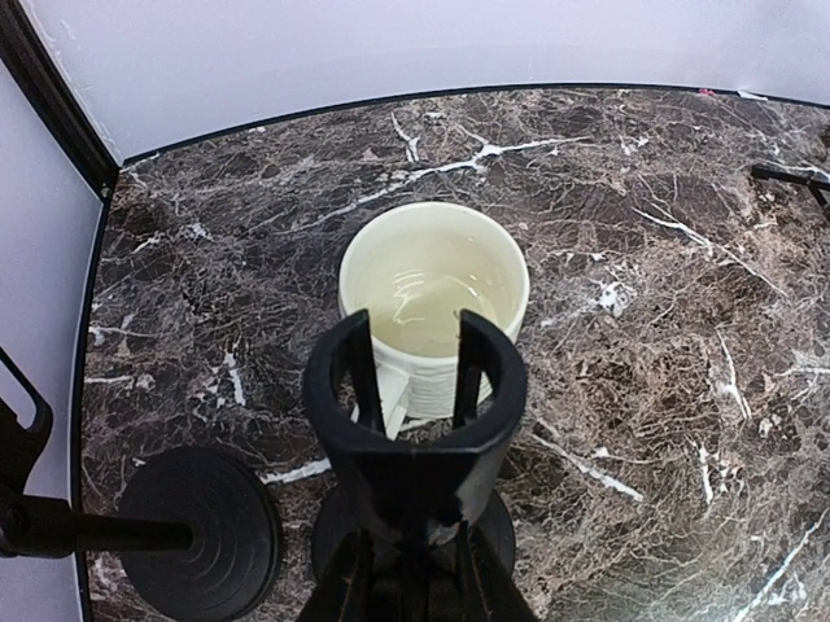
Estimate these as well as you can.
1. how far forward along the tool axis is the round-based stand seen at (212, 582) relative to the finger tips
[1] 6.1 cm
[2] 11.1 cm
1
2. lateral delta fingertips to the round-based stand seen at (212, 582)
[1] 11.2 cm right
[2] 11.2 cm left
2
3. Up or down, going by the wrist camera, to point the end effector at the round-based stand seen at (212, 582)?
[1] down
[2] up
1
